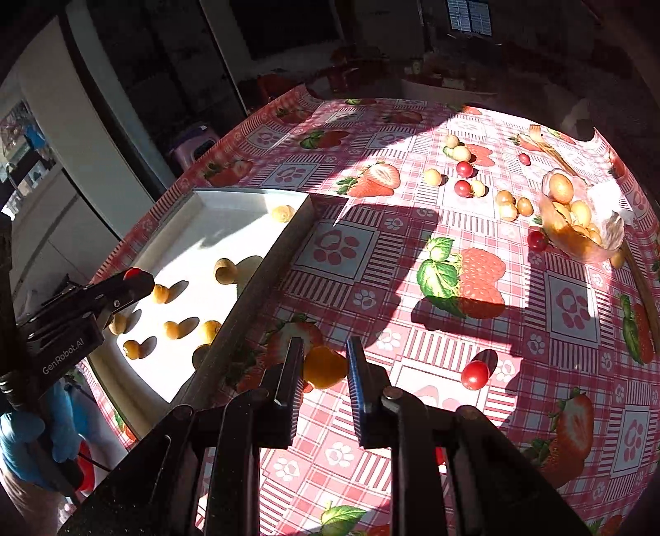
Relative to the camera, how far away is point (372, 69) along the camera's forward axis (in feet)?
7.880

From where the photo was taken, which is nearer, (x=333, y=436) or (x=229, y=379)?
(x=333, y=436)

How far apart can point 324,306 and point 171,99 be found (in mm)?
1826

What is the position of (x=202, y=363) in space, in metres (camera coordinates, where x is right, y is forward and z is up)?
(-0.093, 0.173, -0.063)

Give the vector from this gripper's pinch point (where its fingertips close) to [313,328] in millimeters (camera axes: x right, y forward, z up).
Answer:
(-9, 80, -2)

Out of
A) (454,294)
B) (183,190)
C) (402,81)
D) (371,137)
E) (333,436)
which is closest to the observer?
(333,436)

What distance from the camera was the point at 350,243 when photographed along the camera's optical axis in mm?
253

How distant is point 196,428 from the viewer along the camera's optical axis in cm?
6.1

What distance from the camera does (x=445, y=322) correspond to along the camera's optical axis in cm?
18.5

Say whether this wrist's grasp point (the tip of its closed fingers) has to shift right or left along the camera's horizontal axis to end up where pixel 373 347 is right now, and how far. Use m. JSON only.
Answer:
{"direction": "right", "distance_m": 0.037}

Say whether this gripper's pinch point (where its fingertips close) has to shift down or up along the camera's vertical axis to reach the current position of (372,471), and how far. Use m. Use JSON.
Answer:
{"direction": "down", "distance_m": 0.092}

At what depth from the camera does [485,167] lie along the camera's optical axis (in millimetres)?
283

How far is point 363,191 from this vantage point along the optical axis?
0.958 feet

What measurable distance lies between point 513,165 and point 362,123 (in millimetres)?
294

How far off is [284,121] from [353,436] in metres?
0.593

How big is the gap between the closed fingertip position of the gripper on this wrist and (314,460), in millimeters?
92

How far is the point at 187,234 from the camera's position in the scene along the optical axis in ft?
1.076

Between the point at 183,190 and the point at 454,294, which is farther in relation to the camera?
the point at 183,190

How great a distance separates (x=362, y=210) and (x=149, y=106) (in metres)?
1.689

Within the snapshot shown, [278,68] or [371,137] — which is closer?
[371,137]

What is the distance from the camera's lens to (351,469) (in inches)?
5.48

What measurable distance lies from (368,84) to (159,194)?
279.9 cm

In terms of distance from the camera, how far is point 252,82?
63.97 inches

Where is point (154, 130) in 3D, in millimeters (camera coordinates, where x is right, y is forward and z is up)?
(-1069, 1124, 960)

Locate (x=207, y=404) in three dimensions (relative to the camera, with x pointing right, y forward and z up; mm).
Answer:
(-101, 186, -107)

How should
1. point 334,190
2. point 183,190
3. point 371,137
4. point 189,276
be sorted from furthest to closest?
point 371,137 → point 183,190 → point 334,190 → point 189,276

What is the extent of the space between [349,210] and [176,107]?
5.734 ft
